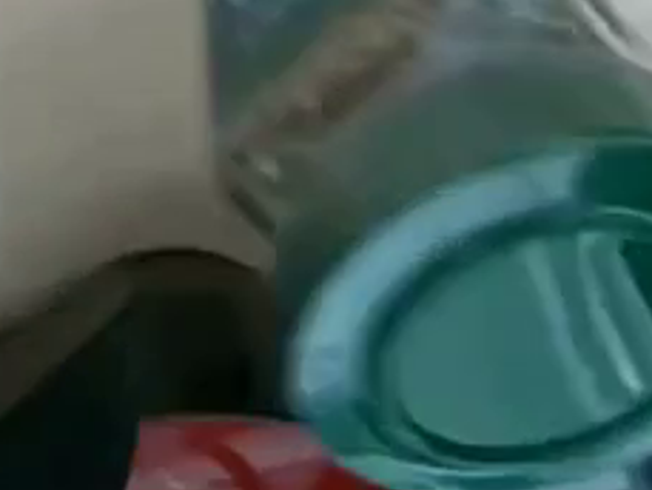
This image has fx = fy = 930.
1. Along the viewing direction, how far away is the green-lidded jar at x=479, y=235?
I'd say 6.9 centimeters.
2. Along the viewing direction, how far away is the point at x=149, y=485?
I'd say 18.5 centimeters.
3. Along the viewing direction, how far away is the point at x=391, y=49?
I'd say 8.2 centimeters.
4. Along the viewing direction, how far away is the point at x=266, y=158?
I'd say 8.7 centimeters.
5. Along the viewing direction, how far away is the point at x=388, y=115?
I'd say 7.6 centimeters.
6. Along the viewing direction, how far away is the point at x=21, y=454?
I'd say 7.6 centimeters.
